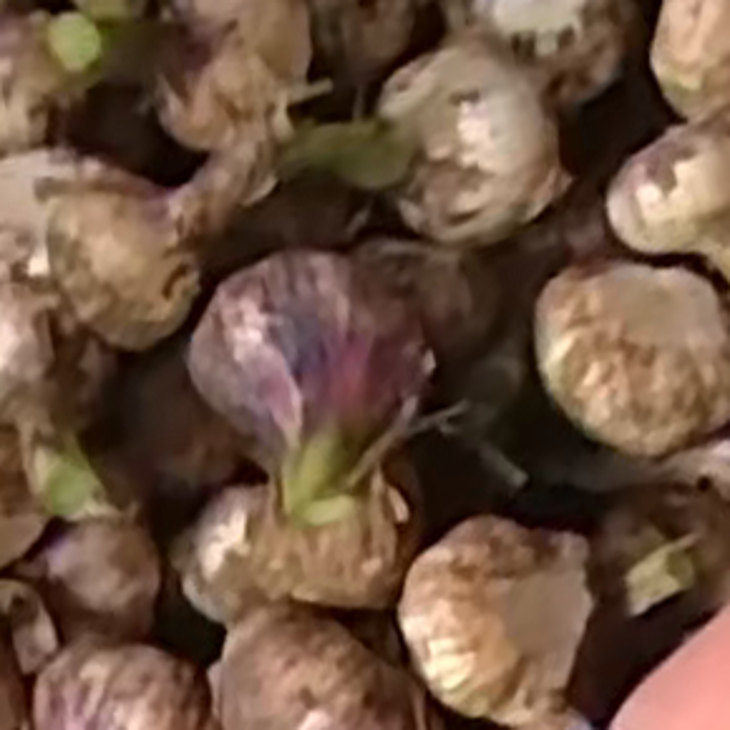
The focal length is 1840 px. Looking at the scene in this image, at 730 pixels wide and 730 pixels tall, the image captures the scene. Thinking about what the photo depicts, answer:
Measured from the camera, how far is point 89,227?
18.40 inches

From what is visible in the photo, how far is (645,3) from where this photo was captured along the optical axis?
1.870ft

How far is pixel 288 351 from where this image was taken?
468mm

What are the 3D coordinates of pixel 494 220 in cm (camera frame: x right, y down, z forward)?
(3.6, -4.0, 52.1)

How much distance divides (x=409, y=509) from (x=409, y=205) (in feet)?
0.334

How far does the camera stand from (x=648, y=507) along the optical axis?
1.748ft

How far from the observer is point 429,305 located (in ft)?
1.651

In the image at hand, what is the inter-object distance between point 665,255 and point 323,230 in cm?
10.1

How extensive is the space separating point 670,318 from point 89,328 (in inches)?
6.28

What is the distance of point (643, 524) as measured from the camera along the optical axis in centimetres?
53.0

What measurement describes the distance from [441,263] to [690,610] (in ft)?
0.387

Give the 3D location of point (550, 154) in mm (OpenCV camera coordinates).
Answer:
(50, -57, 514)

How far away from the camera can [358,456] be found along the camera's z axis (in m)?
0.466

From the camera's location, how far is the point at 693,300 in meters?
0.524

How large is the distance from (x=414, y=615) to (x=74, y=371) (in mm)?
108

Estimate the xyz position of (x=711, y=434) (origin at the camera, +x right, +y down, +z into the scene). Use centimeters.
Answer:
(9.6, 2.0, 52.0)

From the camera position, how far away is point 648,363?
499mm

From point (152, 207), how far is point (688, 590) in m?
0.172
